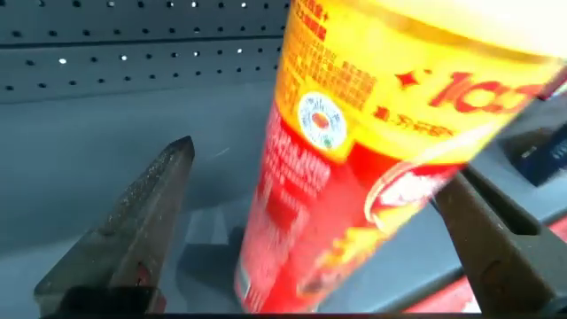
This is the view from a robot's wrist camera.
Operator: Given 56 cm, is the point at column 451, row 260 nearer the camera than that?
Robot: Yes.
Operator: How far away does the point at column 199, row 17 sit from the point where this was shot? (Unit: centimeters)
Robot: The camera is 29 cm from the point at column 199, row 17.
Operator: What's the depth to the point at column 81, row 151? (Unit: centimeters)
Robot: 25 cm, roughly.
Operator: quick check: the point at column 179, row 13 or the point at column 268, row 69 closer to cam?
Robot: Going with the point at column 179, row 13.
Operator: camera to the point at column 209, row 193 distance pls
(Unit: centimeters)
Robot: Around 25 cm.
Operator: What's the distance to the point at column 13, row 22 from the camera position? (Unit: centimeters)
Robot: Estimated at 24 cm.
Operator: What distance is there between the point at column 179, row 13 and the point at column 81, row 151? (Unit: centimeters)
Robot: Somewhere around 16 cm.
